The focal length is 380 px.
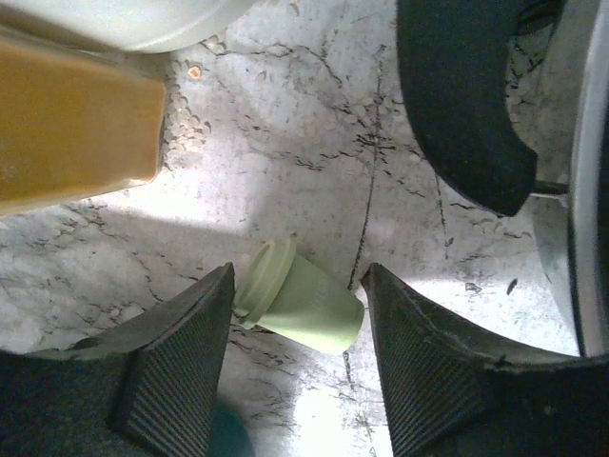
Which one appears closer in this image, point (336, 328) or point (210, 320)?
point (210, 320)

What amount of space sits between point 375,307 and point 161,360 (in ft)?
0.26

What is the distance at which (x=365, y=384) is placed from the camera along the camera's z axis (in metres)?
0.17

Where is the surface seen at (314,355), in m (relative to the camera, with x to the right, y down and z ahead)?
(0.004, 0.056, 0.166)

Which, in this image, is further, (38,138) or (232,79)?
(232,79)

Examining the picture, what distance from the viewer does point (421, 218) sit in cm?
14.5

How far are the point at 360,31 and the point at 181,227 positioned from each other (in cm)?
10.4

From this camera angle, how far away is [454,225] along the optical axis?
0.14 m

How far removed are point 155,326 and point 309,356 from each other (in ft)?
0.31

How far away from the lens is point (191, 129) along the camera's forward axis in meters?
0.15

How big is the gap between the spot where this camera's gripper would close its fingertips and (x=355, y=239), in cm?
2.9

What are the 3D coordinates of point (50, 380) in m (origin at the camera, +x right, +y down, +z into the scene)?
(-0.031, 0.018, 0.045)

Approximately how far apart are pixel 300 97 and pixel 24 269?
15.4 cm

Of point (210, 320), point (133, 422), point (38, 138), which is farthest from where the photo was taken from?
point (210, 320)

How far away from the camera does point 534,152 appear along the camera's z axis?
61 millimetres

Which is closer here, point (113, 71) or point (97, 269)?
point (113, 71)

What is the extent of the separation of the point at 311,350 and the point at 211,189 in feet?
0.27

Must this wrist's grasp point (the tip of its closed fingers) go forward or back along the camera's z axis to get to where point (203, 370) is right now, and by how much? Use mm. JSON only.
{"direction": "back", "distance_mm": 46}

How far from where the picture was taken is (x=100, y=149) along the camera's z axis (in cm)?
11.2

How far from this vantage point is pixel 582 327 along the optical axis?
0.06 m

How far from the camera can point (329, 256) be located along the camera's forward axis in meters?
0.15

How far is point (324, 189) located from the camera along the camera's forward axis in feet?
0.48

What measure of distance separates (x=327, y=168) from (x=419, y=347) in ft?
0.27

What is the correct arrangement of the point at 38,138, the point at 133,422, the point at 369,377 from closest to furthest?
the point at 133,422
the point at 38,138
the point at 369,377

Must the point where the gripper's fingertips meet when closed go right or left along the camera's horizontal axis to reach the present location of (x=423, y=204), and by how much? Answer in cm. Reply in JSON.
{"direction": "right", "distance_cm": 5.1}

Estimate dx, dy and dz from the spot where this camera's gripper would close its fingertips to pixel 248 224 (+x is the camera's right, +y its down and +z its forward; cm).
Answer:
(-1.8, -2.1, 0.6)

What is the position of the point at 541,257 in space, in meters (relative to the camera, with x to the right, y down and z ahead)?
(0.089, 0.010, 0.140)
